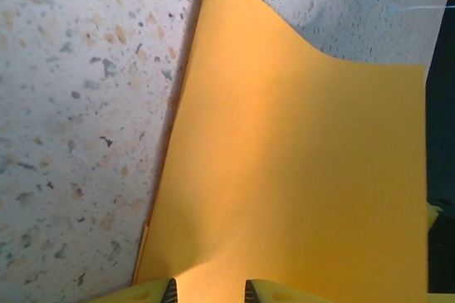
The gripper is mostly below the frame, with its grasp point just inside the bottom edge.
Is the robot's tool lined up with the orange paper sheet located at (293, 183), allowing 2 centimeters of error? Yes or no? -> No
